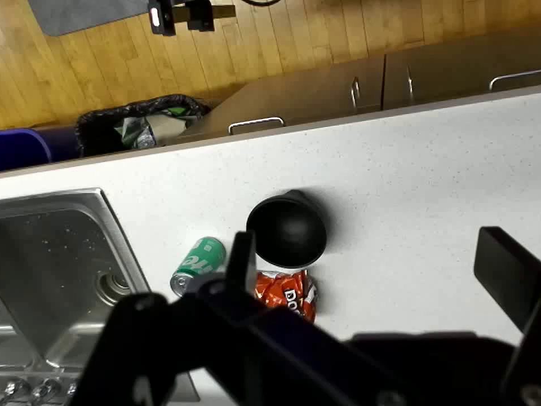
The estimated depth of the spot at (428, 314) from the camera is 687 millimeters.
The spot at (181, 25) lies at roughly 1429 millimeters from the camera.
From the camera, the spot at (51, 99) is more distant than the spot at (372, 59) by 498 millimeters.
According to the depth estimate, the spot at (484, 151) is 536 millimeters from the camera.
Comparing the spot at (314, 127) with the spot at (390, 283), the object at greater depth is the spot at (390, 283).
